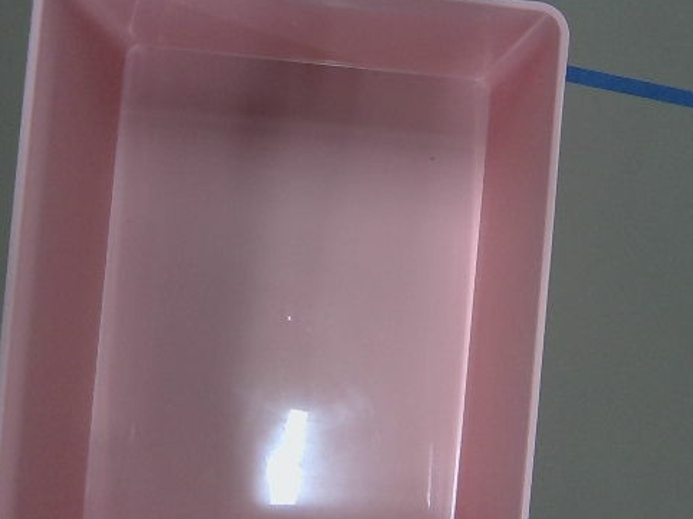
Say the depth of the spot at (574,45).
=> 409 mm
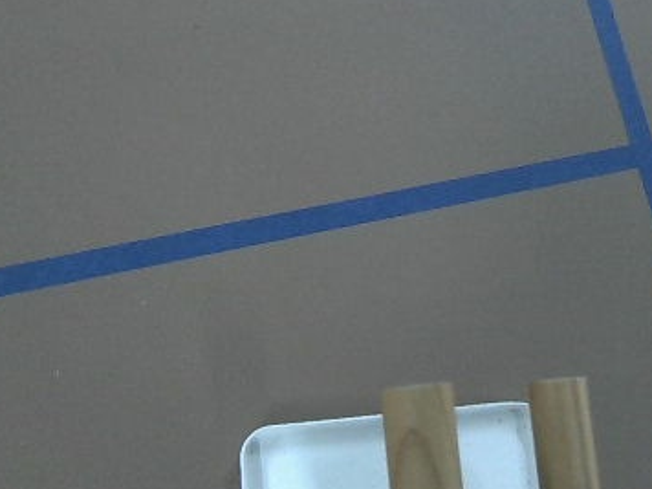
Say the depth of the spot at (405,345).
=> 309 mm
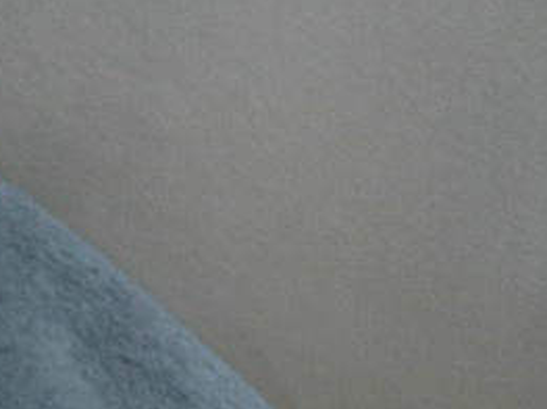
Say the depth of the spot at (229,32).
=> 198 mm
